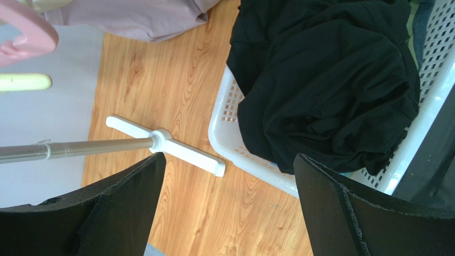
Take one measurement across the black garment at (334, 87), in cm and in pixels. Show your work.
Real size ~ 23.3 cm
Edge pixels: (239, 87), (419, 87)
Apparent size = 419 - 239 = 180 px
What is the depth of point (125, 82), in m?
0.616
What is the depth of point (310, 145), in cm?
30.1
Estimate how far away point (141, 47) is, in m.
0.583
